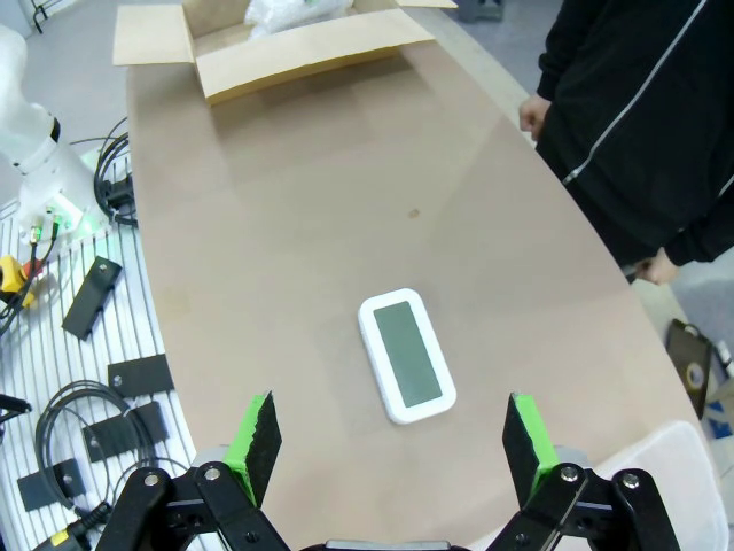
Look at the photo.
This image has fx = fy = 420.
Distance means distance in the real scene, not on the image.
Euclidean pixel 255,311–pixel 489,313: 28.1 cm.
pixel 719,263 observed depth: 159.0 cm.
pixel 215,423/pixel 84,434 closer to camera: Pixel 215,423.
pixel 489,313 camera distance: 49.1 cm.
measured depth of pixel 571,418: 43.8 cm.
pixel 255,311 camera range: 48.2 cm.
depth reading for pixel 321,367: 45.8 cm.
